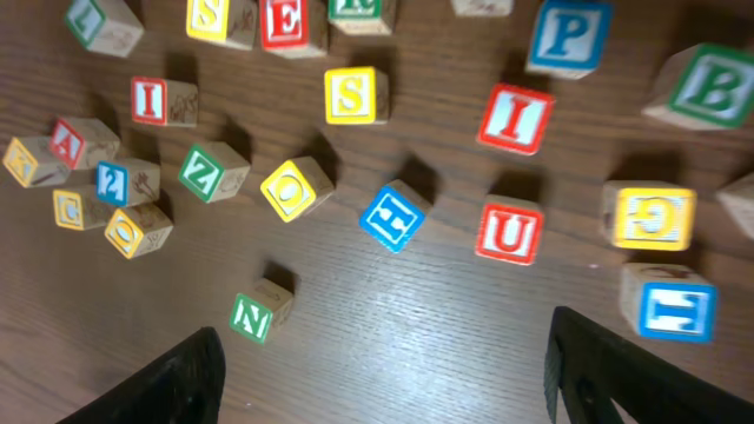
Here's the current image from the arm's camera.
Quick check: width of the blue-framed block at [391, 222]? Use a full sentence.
The width across the blue-framed block at [391, 222] works out to 3.1cm.
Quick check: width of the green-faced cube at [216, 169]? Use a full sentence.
The width across the green-faced cube at [216, 169] works out to 4.1cm.
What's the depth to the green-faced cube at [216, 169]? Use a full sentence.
The camera is separated from the green-faced cube at [216, 169] by 25.1cm.
